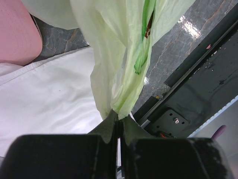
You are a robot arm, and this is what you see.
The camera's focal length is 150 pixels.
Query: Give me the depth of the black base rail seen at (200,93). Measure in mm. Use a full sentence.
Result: The estimated depth of the black base rail seen at (200,93) from the camera is 296 mm.
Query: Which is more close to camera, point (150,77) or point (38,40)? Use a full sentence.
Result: Measured from the camera, the closer of point (150,77) and point (38,40) is point (38,40).
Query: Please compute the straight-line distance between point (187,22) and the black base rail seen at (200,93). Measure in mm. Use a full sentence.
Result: distance from point (187,22) to the black base rail seen at (200,93) is roughly 143 mm
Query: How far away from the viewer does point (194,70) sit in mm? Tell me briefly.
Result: Point (194,70) is at a depth of 279 mm.
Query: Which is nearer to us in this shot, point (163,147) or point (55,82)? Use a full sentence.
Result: Comparing point (163,147) with point (55,82), the nearer to the camera is point (163,147).
